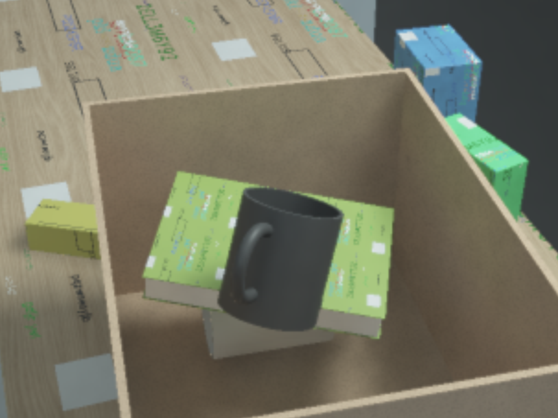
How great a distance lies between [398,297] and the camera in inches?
39.38

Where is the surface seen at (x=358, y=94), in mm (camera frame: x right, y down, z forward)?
(74, -106, 933)

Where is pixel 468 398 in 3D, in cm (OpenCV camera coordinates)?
(11.5, 11.5, 60.5)

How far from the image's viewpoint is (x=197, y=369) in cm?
92.1

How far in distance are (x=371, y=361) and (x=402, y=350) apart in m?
0.034

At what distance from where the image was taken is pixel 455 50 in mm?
1100

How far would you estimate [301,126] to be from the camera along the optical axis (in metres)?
0.939

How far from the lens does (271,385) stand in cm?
90.3

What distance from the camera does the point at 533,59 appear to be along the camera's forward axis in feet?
5.362

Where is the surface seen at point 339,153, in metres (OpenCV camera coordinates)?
(0.059, -0.053, 0.966)

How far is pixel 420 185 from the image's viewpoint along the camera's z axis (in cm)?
92.7

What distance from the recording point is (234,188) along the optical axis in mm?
893

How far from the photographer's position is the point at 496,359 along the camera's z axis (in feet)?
2.611
